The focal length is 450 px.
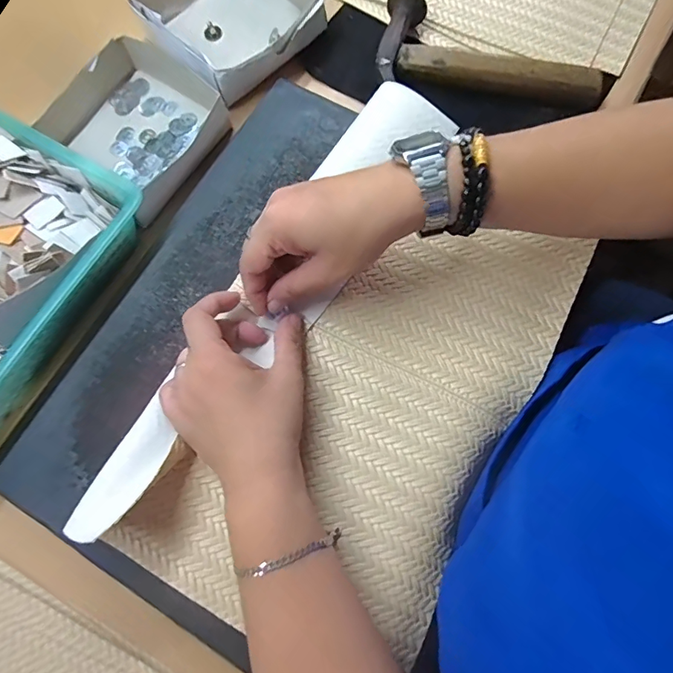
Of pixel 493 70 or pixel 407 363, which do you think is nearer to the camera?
pixel 407 363

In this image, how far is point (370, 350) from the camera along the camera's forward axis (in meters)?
0.34

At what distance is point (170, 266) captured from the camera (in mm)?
365

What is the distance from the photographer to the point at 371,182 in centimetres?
27.4

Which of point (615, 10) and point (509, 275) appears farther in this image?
point (615, 10)

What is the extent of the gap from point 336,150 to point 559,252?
19.3 centimetres

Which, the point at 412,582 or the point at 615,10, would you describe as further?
the point at 615,10

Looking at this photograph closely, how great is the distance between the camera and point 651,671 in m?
0.15

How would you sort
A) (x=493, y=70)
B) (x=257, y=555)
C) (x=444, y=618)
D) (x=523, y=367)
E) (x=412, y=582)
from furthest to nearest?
(x=493, y=70) > (x=523, y=367) > (x=412, y=582) > (x=257, y=555) > (x=444, y=618)

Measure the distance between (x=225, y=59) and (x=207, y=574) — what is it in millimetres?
460

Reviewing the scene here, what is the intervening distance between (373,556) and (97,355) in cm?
24.9

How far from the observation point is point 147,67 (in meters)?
0.43

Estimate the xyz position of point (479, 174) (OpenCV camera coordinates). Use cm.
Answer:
(8.4, -9.4, 26.2)

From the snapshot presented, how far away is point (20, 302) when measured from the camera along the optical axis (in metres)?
0.32

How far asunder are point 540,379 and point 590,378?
0.10 meters

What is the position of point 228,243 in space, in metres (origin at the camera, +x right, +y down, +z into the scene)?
(-0.088, -0.075, 0.367)

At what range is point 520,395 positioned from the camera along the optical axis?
0.33m

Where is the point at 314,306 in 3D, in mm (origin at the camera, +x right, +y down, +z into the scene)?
(-17, -23, 349)

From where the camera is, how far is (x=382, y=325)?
345mm

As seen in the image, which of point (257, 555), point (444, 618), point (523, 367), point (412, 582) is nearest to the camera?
point (444, 618)

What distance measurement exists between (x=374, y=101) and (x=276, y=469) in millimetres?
286

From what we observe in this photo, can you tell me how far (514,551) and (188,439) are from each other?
206mm

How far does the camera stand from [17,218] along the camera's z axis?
34.1cm
